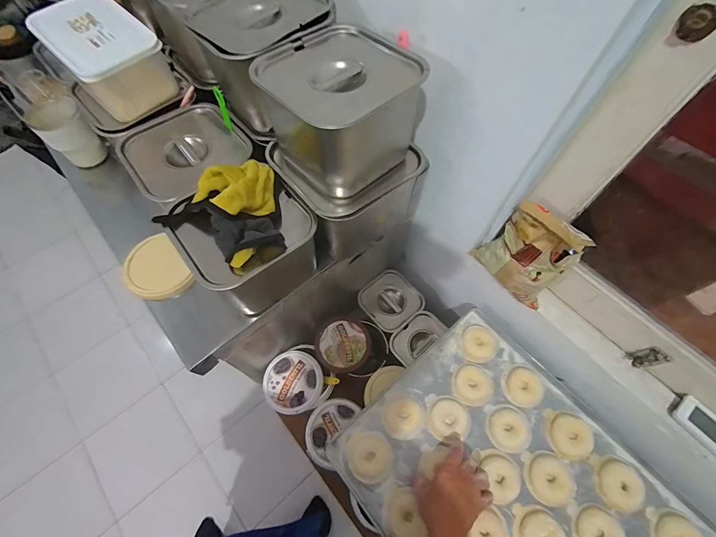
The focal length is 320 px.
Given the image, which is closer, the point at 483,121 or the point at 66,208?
the point at 483,121

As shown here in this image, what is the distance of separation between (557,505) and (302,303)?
0.531m

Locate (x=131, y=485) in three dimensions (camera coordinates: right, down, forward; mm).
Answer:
(-759, 726, 1086)

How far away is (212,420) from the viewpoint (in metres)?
1.205

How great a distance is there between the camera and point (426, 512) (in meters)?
0.462

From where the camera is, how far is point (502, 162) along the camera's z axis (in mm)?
457

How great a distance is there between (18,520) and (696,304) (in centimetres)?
205.7

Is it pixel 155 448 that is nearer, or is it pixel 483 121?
pixel 483 121

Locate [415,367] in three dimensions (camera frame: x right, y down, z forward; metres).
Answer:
(0.111, 0.193, 0.632)

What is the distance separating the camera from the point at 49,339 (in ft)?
4.218

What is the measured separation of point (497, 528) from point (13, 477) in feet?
4.863

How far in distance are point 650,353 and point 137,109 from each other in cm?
91.6

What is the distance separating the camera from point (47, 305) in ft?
4.386

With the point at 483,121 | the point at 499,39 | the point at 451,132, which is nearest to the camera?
the point at 499,39

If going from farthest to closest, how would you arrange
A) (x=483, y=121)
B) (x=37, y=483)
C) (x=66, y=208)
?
(x=66, y=208), (x=37, y=483), (x=483, y=121)

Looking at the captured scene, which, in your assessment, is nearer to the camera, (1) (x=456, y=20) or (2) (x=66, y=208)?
(1) (x=456, y=20)

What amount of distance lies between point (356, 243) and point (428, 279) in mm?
319

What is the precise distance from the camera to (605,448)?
54.9 cm

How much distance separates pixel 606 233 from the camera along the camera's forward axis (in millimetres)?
728

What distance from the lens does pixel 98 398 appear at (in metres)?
1.195

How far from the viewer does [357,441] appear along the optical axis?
0.572 meters

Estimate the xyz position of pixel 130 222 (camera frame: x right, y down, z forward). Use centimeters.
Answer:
(-53.1, -10.8, 75.7)

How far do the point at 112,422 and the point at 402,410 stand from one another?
1.142m
